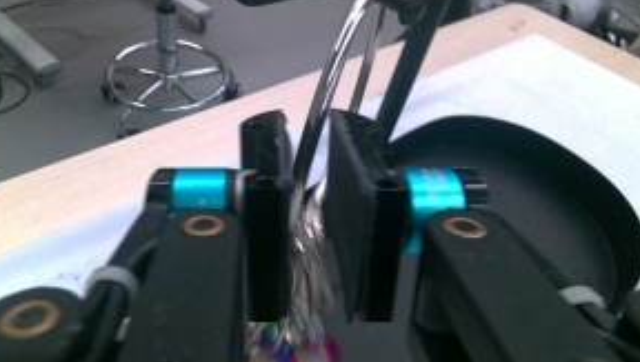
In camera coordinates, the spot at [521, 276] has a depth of 6.7 centimetres.
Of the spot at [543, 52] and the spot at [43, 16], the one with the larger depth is the spot at [43, 16].
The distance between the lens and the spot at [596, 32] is 179.7 centimetres.
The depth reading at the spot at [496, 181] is 36.9 centimetres.
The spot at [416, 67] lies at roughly 24.4 centimetres from the camera.
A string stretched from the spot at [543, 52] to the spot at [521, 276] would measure 53.6 centimetres.
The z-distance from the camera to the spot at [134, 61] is 140.1 centimetres.
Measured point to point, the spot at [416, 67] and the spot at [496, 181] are 15.9 centimetres apart.
